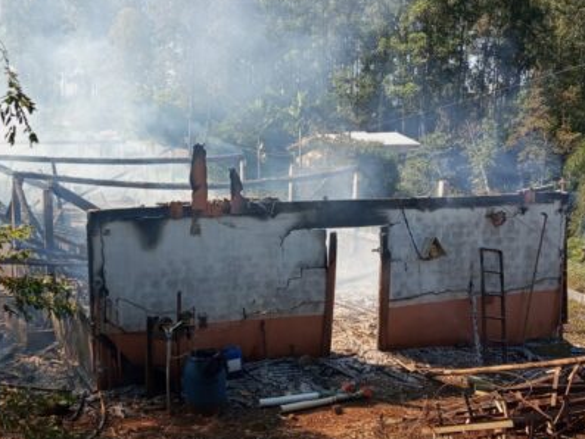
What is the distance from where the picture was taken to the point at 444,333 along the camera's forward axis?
11962 mm

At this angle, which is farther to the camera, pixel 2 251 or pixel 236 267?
pixel 236 267

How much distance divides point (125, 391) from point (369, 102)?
26.7 metres

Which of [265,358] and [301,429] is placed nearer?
[301,429]

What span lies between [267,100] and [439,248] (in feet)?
80.6

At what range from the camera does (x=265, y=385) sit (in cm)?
981

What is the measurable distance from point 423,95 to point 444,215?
24.3 metres

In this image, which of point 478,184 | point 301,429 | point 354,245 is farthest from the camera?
point 478,184

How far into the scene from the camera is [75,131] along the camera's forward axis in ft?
161

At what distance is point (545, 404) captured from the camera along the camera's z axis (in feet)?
22.3

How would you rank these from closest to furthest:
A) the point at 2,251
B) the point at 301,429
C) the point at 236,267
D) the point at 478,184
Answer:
the point at 2,251, the point at 301,429, the point at 236,267, the point at 478,184

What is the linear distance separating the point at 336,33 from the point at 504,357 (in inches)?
949

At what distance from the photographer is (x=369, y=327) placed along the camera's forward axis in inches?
506

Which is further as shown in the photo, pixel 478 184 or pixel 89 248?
pixel 478 184

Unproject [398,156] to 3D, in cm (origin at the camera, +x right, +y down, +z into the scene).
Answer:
(397, -235, 2760)

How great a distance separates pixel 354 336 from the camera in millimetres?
12280

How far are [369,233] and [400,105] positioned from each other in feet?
57.3

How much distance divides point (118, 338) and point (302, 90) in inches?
1084

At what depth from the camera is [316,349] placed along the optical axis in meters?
11.0

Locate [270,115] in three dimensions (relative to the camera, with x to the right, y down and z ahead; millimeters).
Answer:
(-1082, -4941, 34357)

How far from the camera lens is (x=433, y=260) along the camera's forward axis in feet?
38.4

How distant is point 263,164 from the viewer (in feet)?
104

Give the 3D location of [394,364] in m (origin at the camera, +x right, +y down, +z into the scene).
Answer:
(1.52, 2.19, 10.91)
